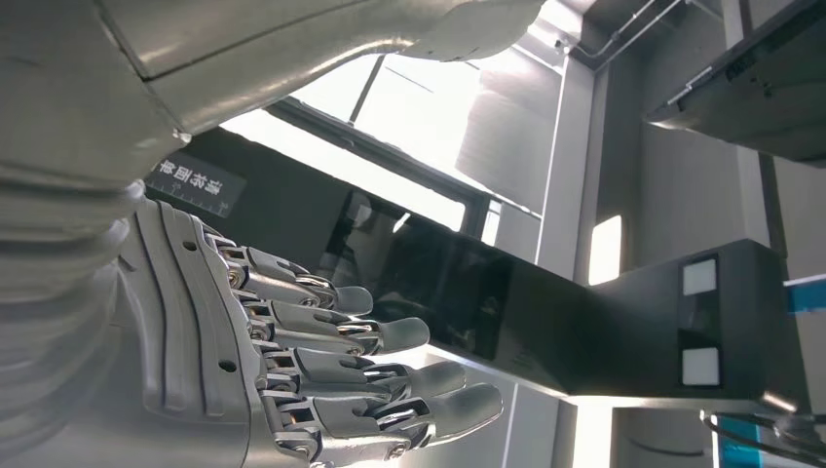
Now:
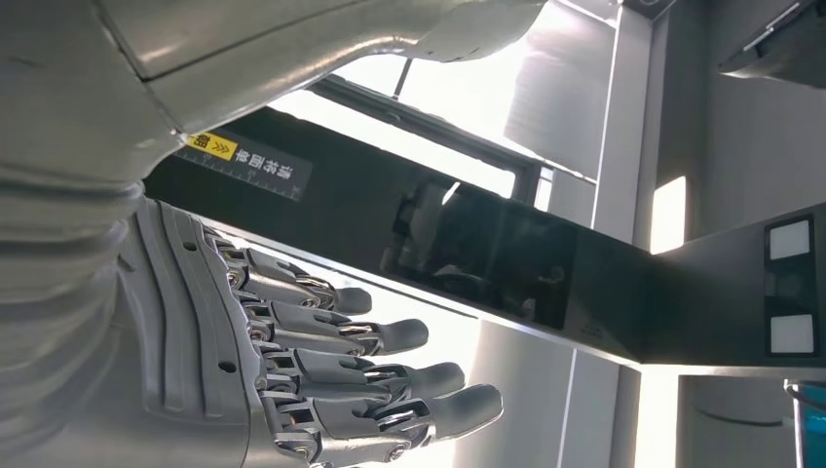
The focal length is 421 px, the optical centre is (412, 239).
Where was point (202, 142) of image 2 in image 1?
hidden
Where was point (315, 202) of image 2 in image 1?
[244, 220]
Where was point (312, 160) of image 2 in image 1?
[247, 177]
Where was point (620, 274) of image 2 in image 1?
[551, 305]
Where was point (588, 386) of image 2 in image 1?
[529, 417]
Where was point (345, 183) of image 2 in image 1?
[278, 202]
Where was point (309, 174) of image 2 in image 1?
[241, 190]
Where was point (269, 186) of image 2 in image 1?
[194, 201]
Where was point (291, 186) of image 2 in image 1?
[219, 202]
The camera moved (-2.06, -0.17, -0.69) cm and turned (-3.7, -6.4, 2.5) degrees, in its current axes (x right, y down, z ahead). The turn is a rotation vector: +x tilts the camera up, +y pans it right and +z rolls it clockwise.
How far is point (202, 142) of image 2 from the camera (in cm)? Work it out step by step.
Same point in image 1: hidden, so can't triangulate
Depth by eye ≈ 43.6 cm
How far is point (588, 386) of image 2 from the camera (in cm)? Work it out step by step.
Same point in image 1: (529, 417)
Lens distortion: small
With the camera's turn undone = (529, 417) rotated by (3.7, 6.4, -2.5) degrees = (585, 386)
Shift in x = 585 - 588 = -3 px, too small to triangulate
Depth by eye ≈ 191.2 cm
